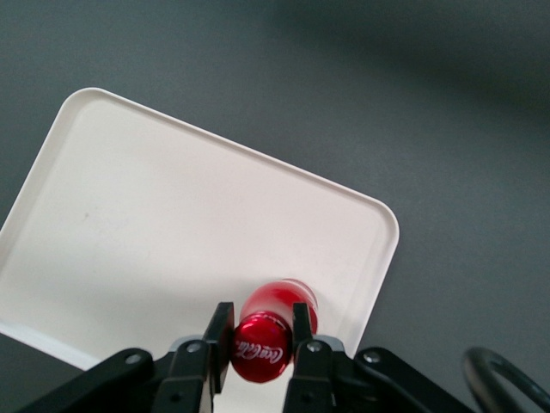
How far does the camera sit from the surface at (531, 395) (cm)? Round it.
32cm
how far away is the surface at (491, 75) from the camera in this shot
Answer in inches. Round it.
14in
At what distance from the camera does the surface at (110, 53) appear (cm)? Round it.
36cm
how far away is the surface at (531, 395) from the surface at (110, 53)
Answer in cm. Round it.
56cm
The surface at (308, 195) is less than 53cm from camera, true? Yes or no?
yes
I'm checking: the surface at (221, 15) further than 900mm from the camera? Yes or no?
no
